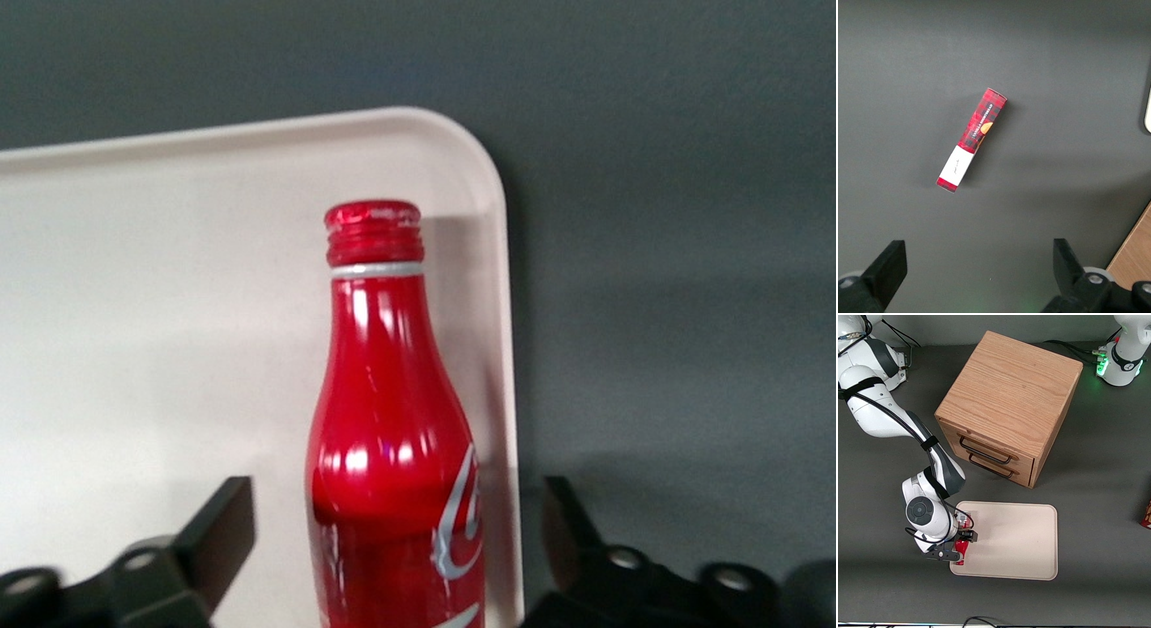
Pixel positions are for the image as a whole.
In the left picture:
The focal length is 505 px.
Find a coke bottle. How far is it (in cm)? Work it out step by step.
Location: (390, 447)
Endpoints: (312, 421), (462, 411)
Size in pixels = √((462 - 312)² + (421 - 411)²) = 150 px
True size ≈ 4.4 cm
Depth = focal length · true size / size in pixels = 505 · 4.4 / 150 = 14.8 cm
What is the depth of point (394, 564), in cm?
13.6
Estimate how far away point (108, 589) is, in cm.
9.1
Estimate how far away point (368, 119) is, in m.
0.173
